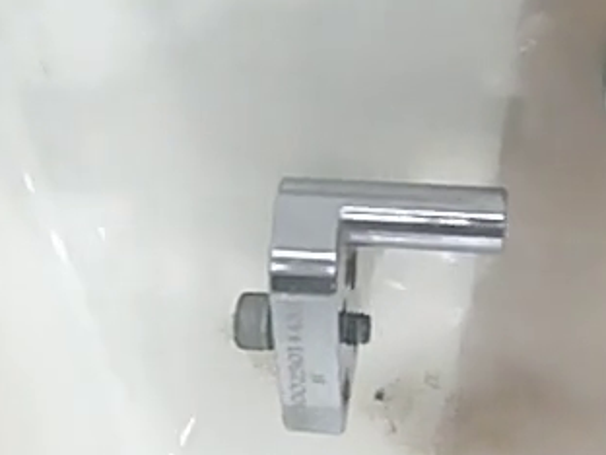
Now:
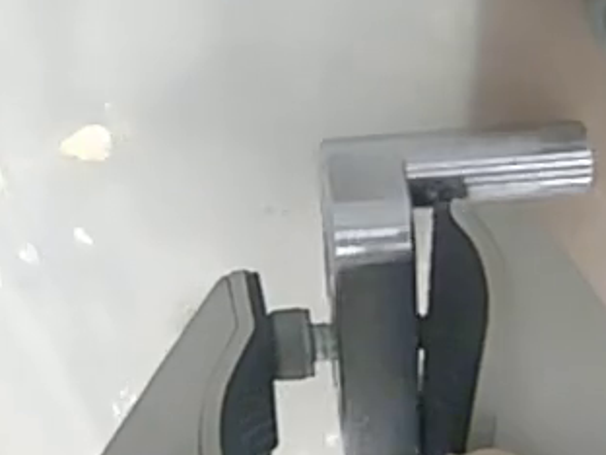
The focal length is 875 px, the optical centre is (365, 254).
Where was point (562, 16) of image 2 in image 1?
[584, 87]
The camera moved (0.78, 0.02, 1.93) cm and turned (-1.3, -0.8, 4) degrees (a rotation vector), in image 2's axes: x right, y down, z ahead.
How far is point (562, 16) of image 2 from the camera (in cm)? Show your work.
Match in image 1: (584, 87)
Lens distortion: small
Corrected for the turn = (584, 87) rotated by (1.3, 0.8, -4) degrees = (585, 50)
Shift in y = 50 - 16 = 34 px
Pixels from centre = 50 - 254 = -204 px
Depth = (focal length * move down - pixels from centre * move ahead) / shift = (875 * 0.02 - (-204) * 1.93) / 34 = (17.5 - (-393.72)) / 34 = 411.22 / 34 = 12.1 cm
